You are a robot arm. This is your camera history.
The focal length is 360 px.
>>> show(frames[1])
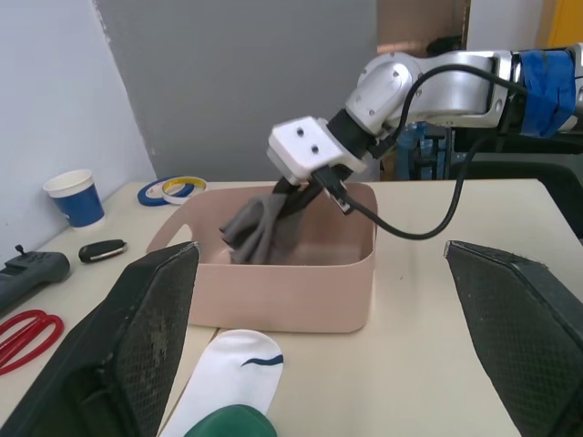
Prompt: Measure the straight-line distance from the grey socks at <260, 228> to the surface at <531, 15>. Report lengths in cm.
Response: 97.4 centimetres

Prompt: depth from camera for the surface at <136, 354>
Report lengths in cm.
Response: 6.1 centimetres

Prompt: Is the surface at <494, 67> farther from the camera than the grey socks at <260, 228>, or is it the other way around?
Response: The grey socks at <260, 228>

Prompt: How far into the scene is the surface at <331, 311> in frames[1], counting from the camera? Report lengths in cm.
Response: 35.8 centimetres

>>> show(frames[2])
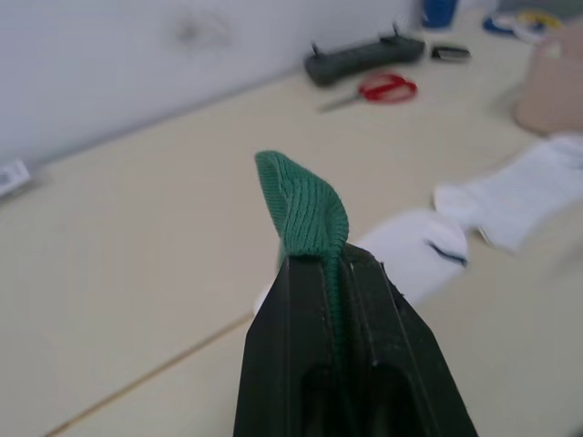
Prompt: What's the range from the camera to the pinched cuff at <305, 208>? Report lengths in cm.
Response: 9.0 centimetres

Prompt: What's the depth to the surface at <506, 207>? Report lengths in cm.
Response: 37.0 centimetres

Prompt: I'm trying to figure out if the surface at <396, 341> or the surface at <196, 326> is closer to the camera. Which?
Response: The surface at <396, 341>

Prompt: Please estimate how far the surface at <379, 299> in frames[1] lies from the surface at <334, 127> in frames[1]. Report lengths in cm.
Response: 19.6 centimetres

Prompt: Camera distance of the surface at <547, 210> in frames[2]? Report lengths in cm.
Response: 36.2 centimetres

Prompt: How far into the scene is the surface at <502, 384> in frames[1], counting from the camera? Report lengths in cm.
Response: 7.6 centimetres

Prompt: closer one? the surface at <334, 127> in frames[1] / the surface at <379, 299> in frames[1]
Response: The surface at <334, 127> in frames[1]

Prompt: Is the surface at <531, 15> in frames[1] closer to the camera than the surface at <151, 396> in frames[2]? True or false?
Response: False

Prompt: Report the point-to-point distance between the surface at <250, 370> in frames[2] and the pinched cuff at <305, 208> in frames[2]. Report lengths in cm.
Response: 4.2 centimetres

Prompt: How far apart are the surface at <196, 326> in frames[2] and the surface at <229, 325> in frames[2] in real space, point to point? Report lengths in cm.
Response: 3.0 centimetres

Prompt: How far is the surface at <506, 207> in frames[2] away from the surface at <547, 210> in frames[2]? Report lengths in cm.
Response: 3.8 centimetres

